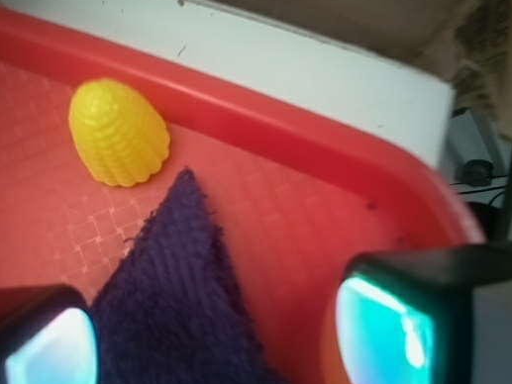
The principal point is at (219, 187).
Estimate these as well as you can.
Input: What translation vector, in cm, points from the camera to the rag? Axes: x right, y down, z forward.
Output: [-1.3, 4.1, 10.0]
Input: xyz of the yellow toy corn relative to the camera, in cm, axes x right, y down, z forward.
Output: [-2.9, -1.5, 9.4]
